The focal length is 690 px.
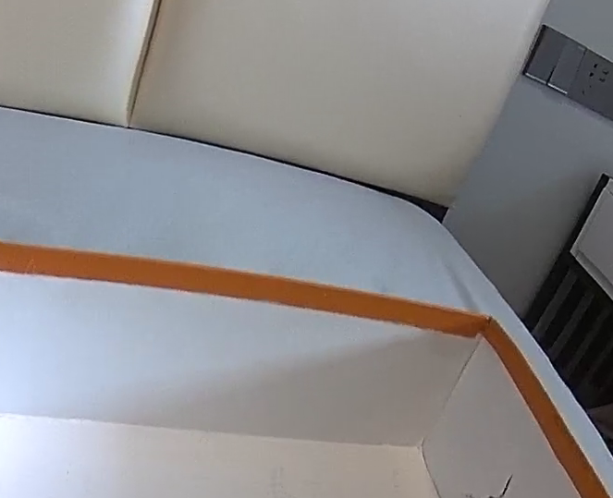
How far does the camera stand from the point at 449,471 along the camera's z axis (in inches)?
16.23

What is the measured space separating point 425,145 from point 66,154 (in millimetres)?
454

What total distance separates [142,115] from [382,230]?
12.19 inches

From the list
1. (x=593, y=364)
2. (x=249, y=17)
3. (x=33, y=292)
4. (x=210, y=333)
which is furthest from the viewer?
(x=593, y=364)

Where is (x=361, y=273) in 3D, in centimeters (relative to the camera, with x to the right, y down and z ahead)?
(5.3, 2.3, 66.3)

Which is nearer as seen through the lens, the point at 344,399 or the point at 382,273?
the point at 344,399

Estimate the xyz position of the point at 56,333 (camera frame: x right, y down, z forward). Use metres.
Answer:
(-0.127, 0.040, 0.335)

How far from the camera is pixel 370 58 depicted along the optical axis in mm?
820

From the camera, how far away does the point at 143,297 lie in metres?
0.338

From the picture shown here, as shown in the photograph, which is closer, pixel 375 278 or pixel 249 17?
pixel 375 278

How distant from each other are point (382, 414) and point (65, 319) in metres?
0.205

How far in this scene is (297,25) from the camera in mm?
780

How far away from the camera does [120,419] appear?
1.233ft

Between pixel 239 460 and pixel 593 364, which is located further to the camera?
pixel 593 364

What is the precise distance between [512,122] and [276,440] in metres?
0.738

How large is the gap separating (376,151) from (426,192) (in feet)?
0.327

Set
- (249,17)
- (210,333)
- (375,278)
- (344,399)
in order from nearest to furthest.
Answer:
(210,333)
(344,399)
(375,278)
(249,17)

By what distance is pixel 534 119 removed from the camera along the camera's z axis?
3.293ft

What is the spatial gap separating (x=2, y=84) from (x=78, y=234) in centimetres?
30.6

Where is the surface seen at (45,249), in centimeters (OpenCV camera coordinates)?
(-12.2, -0.3, 31.2)

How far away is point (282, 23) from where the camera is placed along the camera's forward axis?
77.7cm

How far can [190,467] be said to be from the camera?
1.207ft

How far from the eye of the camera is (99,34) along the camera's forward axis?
2.426 feet
